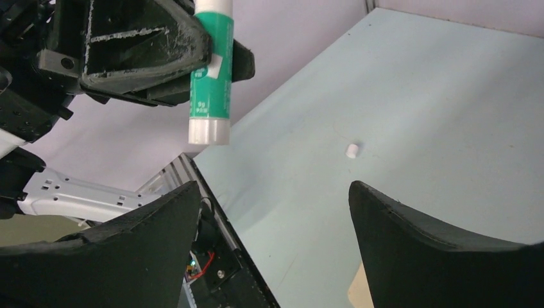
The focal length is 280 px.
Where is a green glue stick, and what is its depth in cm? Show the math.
Pixel: (210, 77)
Endpoints: (193, 71), (231, 72)
Size in the image = sqrt((231 - 193)^2 + (72 - 71)^2) = 38 px
Real size: about 1.7 cm
Distance = focal length * real size / size in the image = 280 * 1.7 / 38 = 12.5 cm
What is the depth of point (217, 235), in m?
0.561
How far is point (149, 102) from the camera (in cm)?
18.1
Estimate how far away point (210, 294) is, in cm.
50.2
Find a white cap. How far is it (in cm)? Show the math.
Pixel: (208, 129)
Endpoints: (188, 131), (229, 131)
Size in the image = 229 - 188 = 41 px
Real size: about 1.9 cm
Distance = focal length * real size / size in the image = 280 * 1.9 / 41 = 13.0 cm
